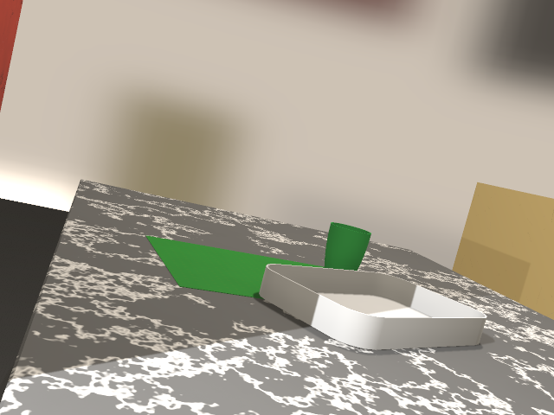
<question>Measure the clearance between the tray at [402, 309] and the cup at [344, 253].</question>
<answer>Approx. 2.2 centimeters</answer>
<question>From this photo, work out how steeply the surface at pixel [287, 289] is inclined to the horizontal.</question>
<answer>Approx. 90 deg</answer>
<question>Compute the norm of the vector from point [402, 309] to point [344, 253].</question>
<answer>Approx. 9.9 centimeters</answer>
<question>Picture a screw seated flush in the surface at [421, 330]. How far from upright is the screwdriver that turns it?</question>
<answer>Approx. 90 deg</answer>
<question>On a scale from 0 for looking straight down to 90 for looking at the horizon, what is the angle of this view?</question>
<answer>Approx. 84 deg</answer>
